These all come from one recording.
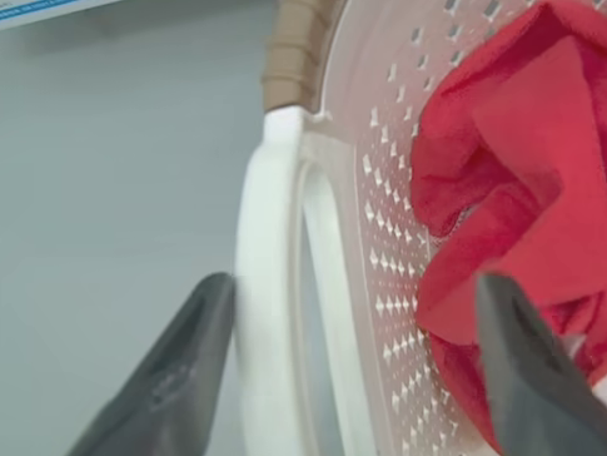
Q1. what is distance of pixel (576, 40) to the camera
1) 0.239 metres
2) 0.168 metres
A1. 2) 0.168 metres

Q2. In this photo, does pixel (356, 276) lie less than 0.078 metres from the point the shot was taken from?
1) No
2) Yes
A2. 1) No

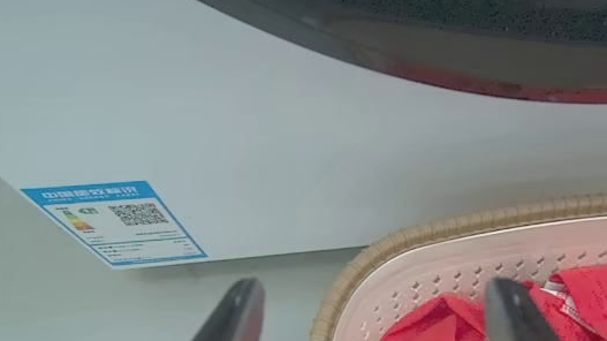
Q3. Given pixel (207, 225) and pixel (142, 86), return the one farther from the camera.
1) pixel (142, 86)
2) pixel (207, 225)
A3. 2) pixel (207, 225)

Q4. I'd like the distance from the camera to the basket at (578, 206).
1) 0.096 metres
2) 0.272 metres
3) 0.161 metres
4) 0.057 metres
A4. 2) 0.272 metres

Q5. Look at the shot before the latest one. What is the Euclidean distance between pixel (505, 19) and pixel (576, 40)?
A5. 0.022 metres

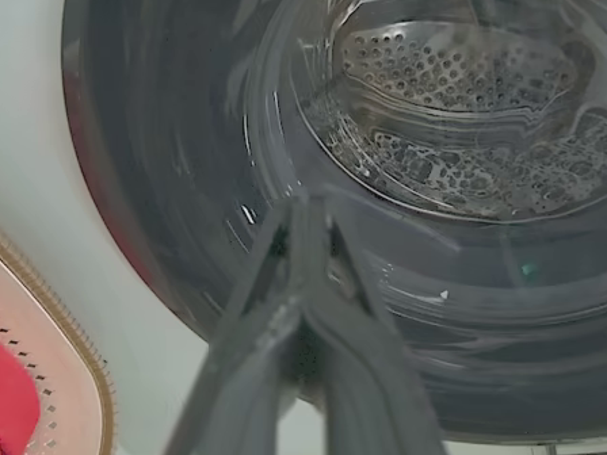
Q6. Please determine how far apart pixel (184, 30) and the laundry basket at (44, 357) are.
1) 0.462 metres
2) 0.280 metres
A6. 2) 0.280 metres

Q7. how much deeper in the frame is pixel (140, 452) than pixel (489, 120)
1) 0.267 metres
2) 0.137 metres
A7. 1) 0.267 metres

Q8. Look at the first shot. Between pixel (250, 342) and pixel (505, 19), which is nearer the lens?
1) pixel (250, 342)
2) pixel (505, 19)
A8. 1) pixel (250, 342)

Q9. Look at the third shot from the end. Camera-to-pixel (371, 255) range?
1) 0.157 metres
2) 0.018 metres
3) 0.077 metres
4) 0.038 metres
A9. 1) 0.157 metres

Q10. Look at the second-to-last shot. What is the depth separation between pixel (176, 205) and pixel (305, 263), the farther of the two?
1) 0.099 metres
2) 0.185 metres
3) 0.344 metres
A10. 1) 0.099 metres

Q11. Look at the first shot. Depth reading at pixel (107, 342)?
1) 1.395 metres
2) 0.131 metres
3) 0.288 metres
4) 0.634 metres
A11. 3) 0.288 metres

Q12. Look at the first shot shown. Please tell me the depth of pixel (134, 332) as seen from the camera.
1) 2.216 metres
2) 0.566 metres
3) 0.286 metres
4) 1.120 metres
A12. 3) 0.286 metres

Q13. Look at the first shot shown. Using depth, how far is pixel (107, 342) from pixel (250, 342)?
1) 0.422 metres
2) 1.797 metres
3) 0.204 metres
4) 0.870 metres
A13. 3) 0.204 metres

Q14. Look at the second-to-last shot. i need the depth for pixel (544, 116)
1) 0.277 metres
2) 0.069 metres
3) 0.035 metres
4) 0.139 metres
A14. 1) 0.277 metres

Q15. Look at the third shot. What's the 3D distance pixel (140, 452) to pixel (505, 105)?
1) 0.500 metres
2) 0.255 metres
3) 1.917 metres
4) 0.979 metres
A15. 1) 0.500 metres

